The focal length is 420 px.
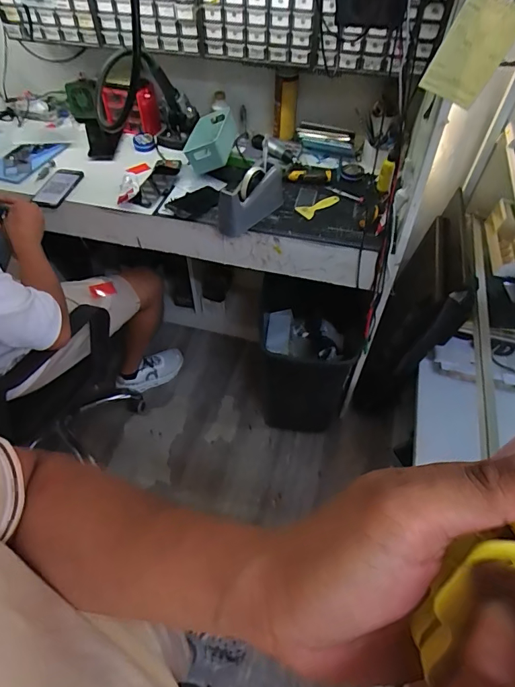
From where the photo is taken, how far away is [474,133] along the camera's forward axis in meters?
1.130

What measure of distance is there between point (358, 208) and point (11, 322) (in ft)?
2.606

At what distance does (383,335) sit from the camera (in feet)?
4.199

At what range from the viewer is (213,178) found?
3.647ft

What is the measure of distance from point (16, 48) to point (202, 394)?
1.153 m

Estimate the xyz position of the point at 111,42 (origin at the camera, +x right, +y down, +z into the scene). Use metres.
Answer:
(-0.357, -0.740, 1.022)

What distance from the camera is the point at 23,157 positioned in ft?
3.544

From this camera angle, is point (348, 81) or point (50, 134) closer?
point (348, 81)

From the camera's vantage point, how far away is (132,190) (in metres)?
1.011

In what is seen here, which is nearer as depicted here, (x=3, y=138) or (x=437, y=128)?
(x=437, y=128)

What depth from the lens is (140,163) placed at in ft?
3.788

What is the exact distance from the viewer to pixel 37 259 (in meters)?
0.984

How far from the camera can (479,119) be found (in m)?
1.102

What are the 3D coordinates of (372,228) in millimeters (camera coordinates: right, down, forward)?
(267, -269, 970)

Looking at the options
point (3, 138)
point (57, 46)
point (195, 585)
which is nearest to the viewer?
point (195, 585)

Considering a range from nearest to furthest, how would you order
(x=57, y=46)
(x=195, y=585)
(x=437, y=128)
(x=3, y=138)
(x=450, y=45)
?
(x=195, y=585) < (x=450, y=45) < (x=437, y=128) < (x=57, y=46) < (x=3, y=138)

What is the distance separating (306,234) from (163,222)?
352mm

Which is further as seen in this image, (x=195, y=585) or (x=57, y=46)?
(x=57, y=46)

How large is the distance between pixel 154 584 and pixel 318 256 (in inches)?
33.88

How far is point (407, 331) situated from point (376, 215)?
379 mm

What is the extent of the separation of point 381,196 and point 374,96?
236 mm

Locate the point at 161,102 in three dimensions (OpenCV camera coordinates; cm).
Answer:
(-27.3, -68.8, 118.8)

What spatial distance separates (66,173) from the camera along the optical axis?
107.5cm
